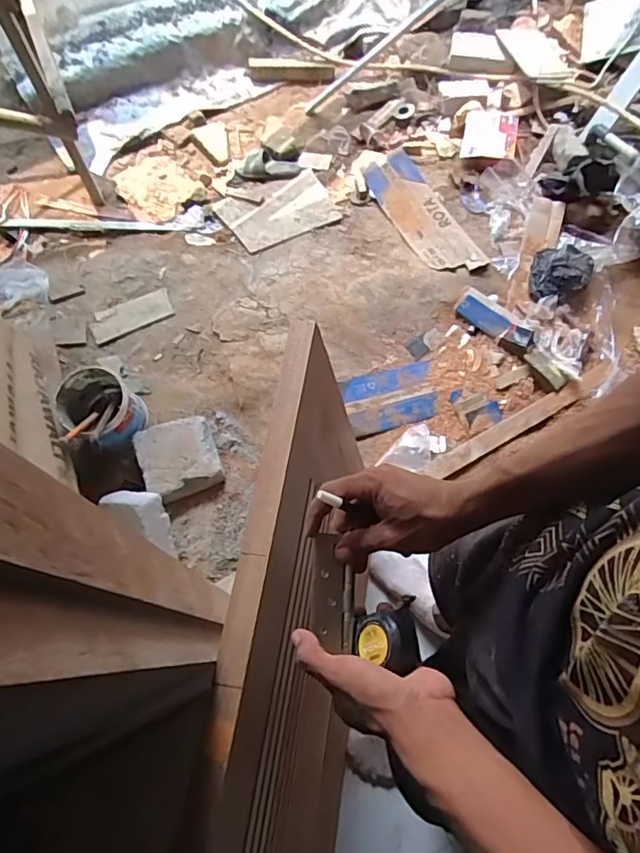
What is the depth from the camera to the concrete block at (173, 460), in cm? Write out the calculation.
Edge pixels: (141, 471), (216, 446)
Actual size across the view ≈ 21.0 cm
Size in the image = √((216 - 141)² + (471 - 446)²) = 79 px
Focal length ≈ 530 px
Depth = focal length · actual size / size in the image = 530 · 21.0 / 79 = 140.9 cm
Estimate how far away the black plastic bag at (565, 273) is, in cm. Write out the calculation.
Edge pixels: (529, 272), (593, 272)
Actual size across the view ≈ 19.8 cm
Size in the image = 593 - 529 = 64 px
Depth = focal length · actual size / size in the image = 530 · 19.8 / 64 = 164.0 cm
